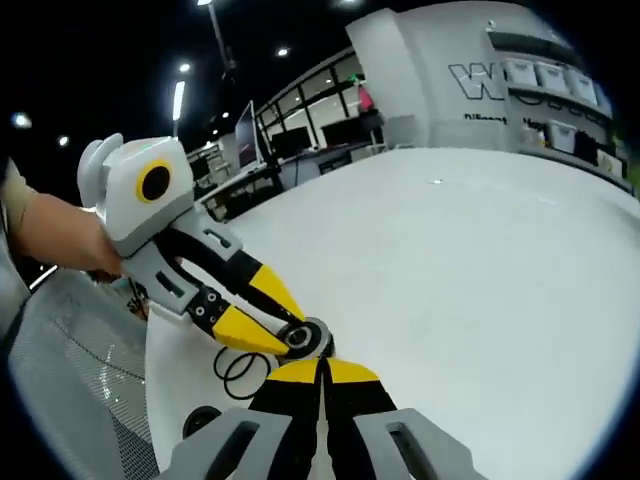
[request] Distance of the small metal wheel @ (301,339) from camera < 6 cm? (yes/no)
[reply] no
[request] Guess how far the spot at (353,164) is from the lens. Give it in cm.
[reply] 80.8 cm
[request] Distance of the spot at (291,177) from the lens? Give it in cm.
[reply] 195.5 cm
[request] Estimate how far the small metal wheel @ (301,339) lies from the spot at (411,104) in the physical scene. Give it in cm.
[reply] 241.0 cm
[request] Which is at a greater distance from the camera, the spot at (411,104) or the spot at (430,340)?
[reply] the spot at (411,104)
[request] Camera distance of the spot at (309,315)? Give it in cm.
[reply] 17.7 cm
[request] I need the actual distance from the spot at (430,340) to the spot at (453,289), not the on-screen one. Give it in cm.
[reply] 5.4 cm
